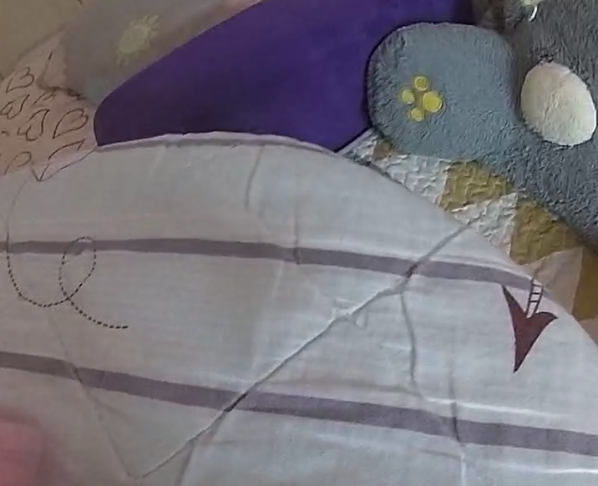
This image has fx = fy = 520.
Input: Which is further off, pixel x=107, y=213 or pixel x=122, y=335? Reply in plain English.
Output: Farther: pixel x=107, y=213
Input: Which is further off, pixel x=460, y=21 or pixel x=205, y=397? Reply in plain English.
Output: Farther: pixel x=460, y=21
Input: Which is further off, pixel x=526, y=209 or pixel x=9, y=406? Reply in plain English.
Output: Farther: pixel x=526, y=209
